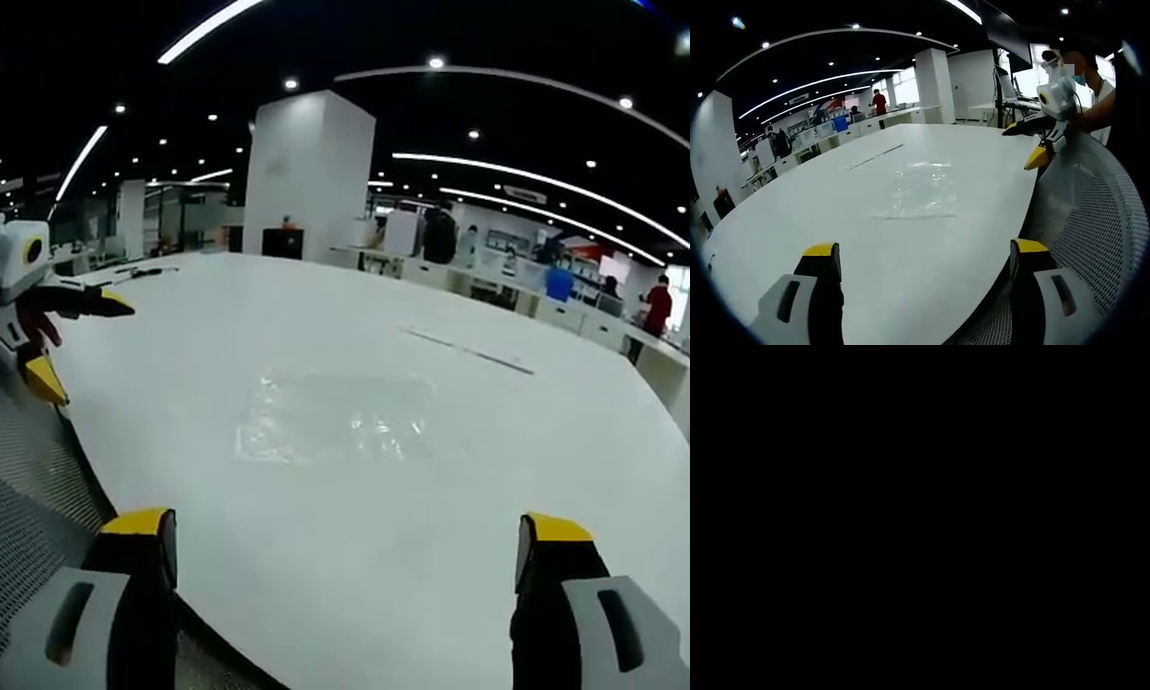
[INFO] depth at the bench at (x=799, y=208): 351 mm
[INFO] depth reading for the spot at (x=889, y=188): 388 mm
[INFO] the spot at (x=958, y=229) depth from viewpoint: 236 mm
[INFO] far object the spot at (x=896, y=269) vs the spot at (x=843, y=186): the spot at (x=843, y=186)
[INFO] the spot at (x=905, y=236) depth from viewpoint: 239 mm
